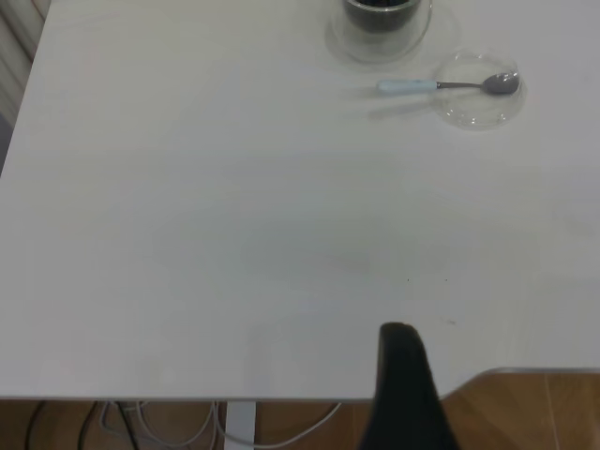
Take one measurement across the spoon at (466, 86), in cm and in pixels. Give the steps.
Physical size ≈ 13.4 cm
Opposite edges: (379, 91), (519, 83)
Size in pixels = √((519 - 379)² + (91 - 83)²) = 140 px
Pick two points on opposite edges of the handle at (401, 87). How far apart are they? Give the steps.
Physical size ≈ 5.8 cm
Opposite edges: (377, 87), (437, 87)
Size in pixels = 437 - 377 = 60 px
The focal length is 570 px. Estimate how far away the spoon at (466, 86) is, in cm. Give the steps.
Depth = focal length × physical size / size in pixels = 570 × 13.4 / 140 = 54.6 cm
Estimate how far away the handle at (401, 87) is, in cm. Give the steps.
Depth = focal length × physical size / size in pixels = 570 × 5.8 / 60 = 55.1 cm
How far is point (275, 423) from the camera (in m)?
1.118
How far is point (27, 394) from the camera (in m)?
0.455
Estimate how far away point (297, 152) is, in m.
0.542
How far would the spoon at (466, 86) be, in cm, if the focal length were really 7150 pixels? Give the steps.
Depth = focal length × physical size / size in pixels = 7150 × 13.4 / 140 = 684.4 cm
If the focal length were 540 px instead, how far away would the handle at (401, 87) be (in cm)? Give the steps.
Depth = focal length × physical size / size in pixels = 540 × 5.8 / 60 = 52.2 cm
